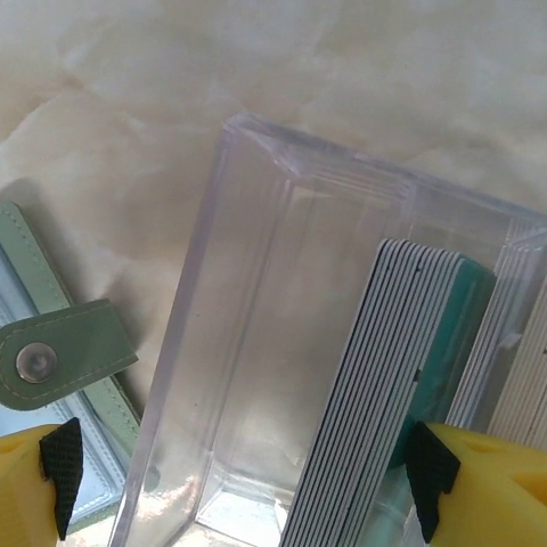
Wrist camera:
Query: What's the z-distance of the credit cards from the camera?
Result: 0.085 metres
Query: Left or right: where is the credit cards relative to the jaws?
Result: Right
Query: How much higher or lower than the tool line is the credit cards, as seen by the wrist camera?
Result: 0.017 metres up
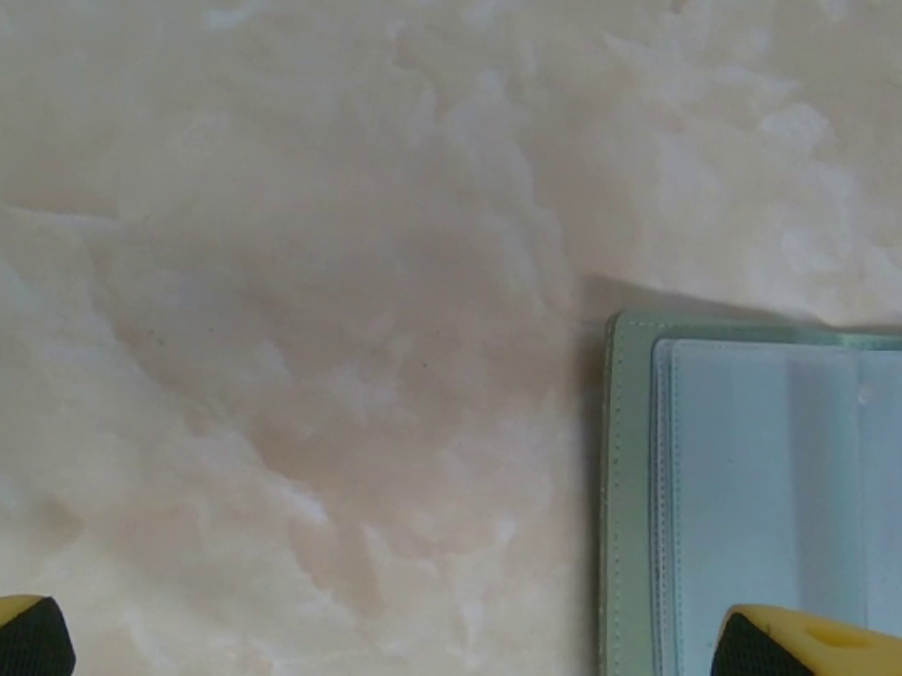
Query: What's the z-distance of the card holder at (749, 491) from the camera?
Result: 0.162 metres
Query: Left or right: where is the card holder at (749, 491) relative to the jaws?
Result: Right
